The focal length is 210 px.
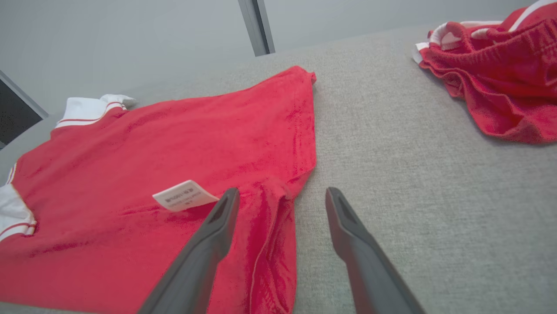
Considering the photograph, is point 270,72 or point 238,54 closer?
point 270,72

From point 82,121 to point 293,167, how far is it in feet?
1.07

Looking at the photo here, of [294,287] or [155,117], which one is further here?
[155,117]

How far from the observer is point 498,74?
0.15m

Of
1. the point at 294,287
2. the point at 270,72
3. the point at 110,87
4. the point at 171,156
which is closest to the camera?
the point at 294,287

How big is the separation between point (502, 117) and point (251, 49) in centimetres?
68.6

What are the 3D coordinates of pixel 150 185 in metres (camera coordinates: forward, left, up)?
(0.196, 0.116, -0.011)

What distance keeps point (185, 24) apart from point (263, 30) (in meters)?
0.23

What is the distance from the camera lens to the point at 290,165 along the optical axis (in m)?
0.17

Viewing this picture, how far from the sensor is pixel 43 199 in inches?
8.79

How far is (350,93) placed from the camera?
220 mm

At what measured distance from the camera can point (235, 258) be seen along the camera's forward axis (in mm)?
133

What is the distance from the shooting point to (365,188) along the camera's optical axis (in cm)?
14.8

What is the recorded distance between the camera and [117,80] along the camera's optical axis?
78.7cm

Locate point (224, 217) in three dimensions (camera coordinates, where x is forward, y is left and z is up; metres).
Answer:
(0.088, 0.022, -0.018)

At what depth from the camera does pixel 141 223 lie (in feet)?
0.55

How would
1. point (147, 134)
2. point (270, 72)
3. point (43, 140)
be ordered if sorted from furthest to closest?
point (43, 140)
point (270, 72)
point (147, 134)

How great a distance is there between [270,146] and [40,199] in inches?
10.30

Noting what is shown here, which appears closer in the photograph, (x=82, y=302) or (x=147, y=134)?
(x=82, y=302)

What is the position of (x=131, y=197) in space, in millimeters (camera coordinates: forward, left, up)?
(192, 132, -22)

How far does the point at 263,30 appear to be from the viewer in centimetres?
65.0

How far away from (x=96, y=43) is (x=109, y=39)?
0.174 feet

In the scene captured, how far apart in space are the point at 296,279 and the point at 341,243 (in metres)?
0.05
